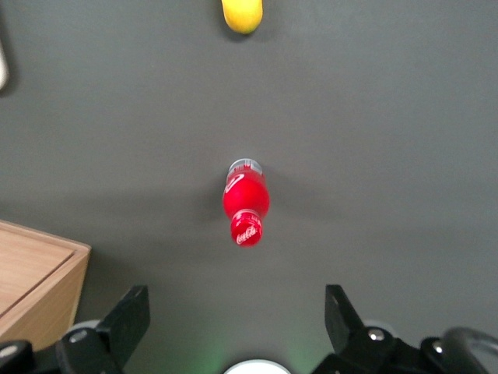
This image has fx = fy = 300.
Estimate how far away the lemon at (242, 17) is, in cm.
34.7
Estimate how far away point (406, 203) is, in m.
0.453
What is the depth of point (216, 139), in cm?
41.2
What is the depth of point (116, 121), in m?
0.398
